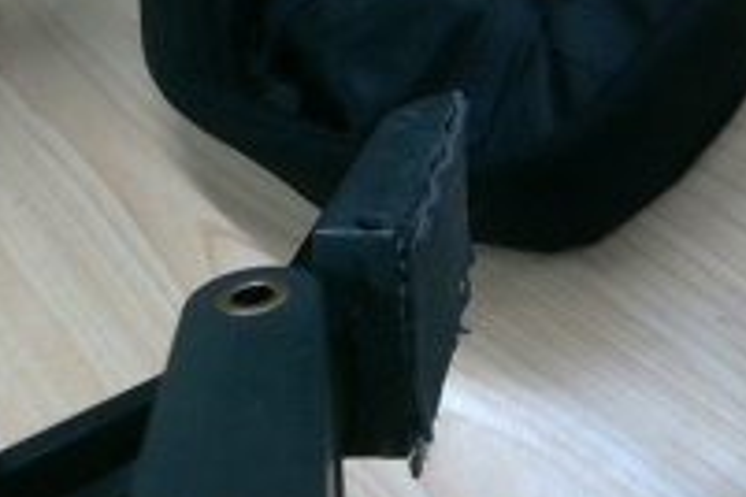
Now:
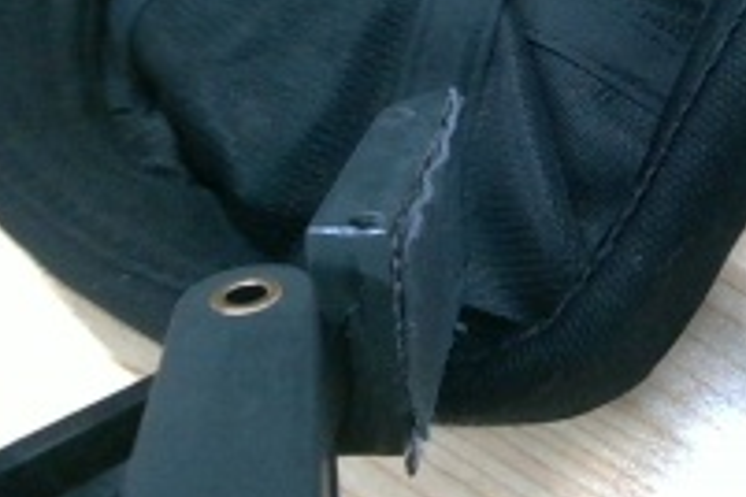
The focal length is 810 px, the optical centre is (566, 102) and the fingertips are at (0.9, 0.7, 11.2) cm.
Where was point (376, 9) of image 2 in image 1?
[455, 21]
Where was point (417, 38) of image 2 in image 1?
[481, 43]
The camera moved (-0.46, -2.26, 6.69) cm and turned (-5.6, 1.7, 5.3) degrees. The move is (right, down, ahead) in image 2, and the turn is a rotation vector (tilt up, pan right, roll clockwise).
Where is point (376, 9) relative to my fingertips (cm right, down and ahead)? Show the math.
In image 1: (455, 21)
Lens distortion: small
With the camera's turn undone = (455, 21) rotated by (5.6, -1.7, -5.3) degrees = (418, -48)
Shift in y = -48 − 9 = -57 px
Pixels from centre = -48 − 102 = -150 px
Depth = (focal length × move down − pixels from centre × move ahead) ÷ shift = (810 × (-2.26) − (-150) × 6.69) ÷ (-57) = (-1830.6 − (-1003.5)) ÷ (-57) = -827.1 ÷ (-57) = 14.5 cm
Right of the camera = (x − centre x) × depth ÷ focal length = (376 − 566) × 14.5 ÷ 810 = -3.4 cm
Down from the camera = (y − centre y) × depth ÷ focal length = (9 − 102) × 14.5 ÷ 810 = -1.7 cm
Offset = (right, down, depth) − fingertips = (-3.4, -1.7, 14.5) − (0.9, 0.7, 11.2) = (-4.3, -2.4, 3.3) cm
Between the fingers? no
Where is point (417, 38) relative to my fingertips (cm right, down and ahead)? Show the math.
In image 1: (481, 43)
Lens distortion: small
With the camera's turn undone = (481, 43) rotated by (5.6, -1.7, -5.3) degrees = (447, -28)
Shift in y = -28 − 38 = -66 px
Pixels from centre = -28 − 102 = -130 px
Depth = (focal length × move down − pixels from centre × move ahead) ÷ shift = (810 × (-2.26) − (-130) × 6.69) ÷ (-66) = (-1830.6 − (-869.7)) ÷ (-66) = -960.9 ÷ (-66) = 14.6 cm
Right of the camera = (x − centre x) × depth ÷ focal length = (417 − 566) × 14.6 ÷ 810 = -2.7 cm
Down from the camera = (y − centre y) × depth ÷ focal length = (38 − 102) × 14.6 ÷ 810 = -1.2 cm
Offset = (right, down, depth) − fingertips = (-2.7, -1.2, 14.6) − (0.9, 0.7, 11.2) = (-3.6, -1.9, 3.4) cm
Between the fingers? no
